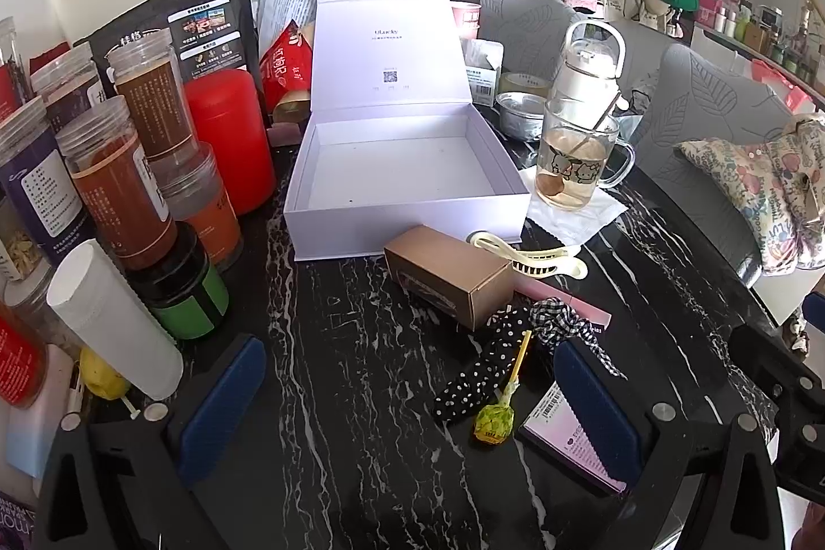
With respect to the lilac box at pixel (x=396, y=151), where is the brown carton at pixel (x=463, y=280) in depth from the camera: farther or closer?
Closer
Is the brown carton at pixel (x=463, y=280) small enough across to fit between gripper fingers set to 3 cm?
No
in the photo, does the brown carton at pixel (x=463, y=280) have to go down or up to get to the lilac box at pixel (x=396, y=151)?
Up
